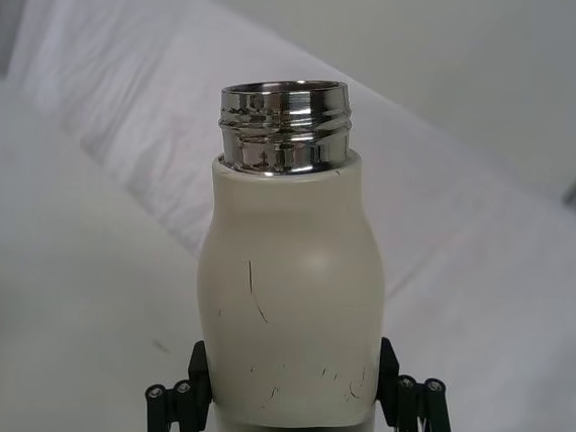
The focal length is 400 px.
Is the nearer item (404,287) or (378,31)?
(404,287)

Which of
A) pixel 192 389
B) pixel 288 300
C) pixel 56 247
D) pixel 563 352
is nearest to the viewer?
pixel 288 300

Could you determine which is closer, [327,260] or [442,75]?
[327,260]

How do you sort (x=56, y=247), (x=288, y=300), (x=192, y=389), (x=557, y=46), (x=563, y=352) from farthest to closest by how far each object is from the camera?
(x=557, y=46), (x=563, y=352), (x=56, y=247), (x=192, y=389), (x=288, y=300)

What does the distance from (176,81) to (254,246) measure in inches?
22.89

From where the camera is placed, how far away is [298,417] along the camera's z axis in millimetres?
138

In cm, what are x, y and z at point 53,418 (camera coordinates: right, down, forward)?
(-15.0, 13.0, 24.5)

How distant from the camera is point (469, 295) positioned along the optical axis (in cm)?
45.4

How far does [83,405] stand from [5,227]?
21.0cm

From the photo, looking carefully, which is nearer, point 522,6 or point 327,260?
point 327,260

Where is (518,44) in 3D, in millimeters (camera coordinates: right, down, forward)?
(333, -247, 582)

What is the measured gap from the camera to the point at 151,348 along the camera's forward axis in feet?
1.139

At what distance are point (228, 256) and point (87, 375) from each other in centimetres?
22.9

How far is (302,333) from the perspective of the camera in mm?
128

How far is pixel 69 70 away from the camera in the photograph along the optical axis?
2.388ft

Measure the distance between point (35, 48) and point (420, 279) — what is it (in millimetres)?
820

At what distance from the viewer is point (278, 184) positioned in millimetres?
117

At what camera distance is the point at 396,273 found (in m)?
0.485

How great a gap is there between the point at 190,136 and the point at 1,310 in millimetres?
387

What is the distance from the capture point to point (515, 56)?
1.921 feet

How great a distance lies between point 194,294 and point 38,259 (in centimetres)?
16.4

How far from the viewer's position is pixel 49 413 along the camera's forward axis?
24.7cm

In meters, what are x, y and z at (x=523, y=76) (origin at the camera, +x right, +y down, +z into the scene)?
(0.343, -0.204, 0.587)
